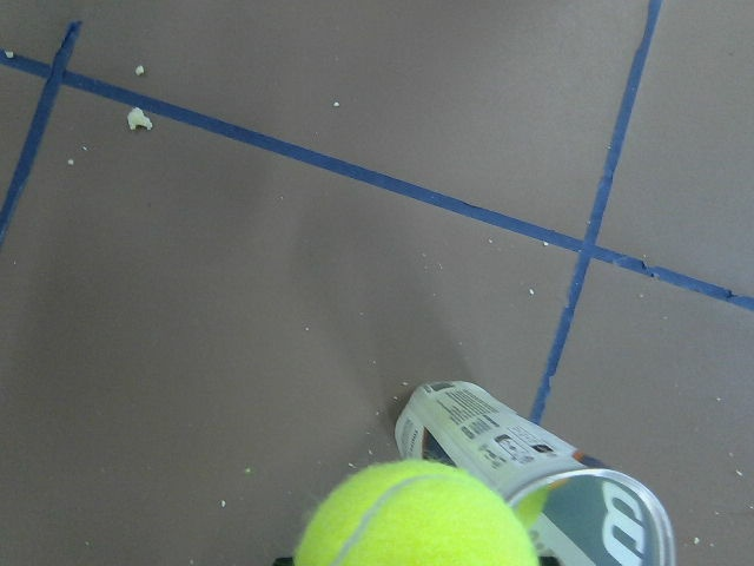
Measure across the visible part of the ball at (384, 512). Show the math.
Physical size ≈ 6.1 cm
Endpoints: (315, 512), (513, 512)
Size in the image = 513 - 315 = 198 px
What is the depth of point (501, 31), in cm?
40.8
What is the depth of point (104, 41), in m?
0.375
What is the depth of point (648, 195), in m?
0.425
